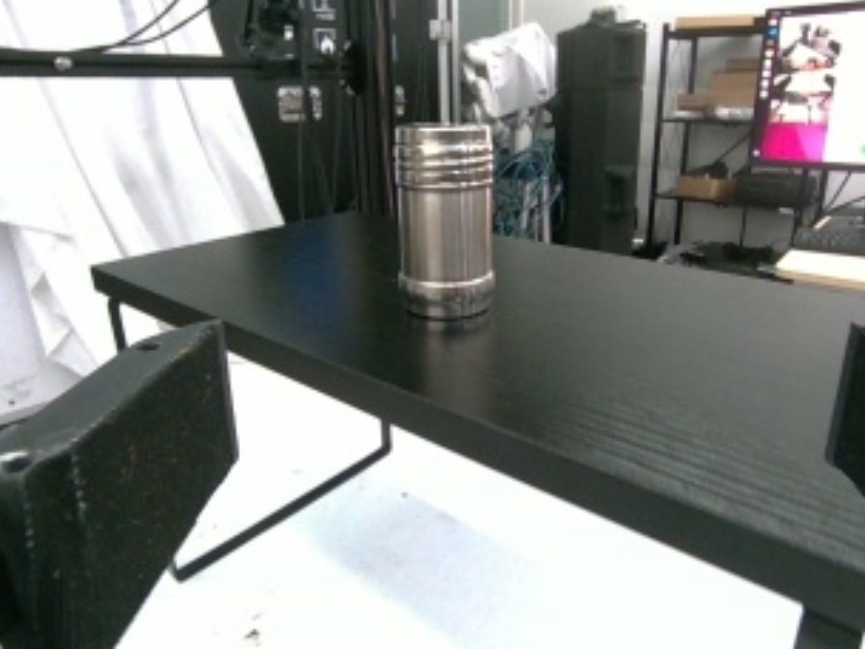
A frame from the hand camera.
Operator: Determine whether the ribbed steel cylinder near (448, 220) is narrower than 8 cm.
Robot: yes
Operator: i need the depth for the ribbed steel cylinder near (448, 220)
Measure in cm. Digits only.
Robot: 25.1
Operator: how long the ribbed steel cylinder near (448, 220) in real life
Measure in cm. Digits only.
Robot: 8.1
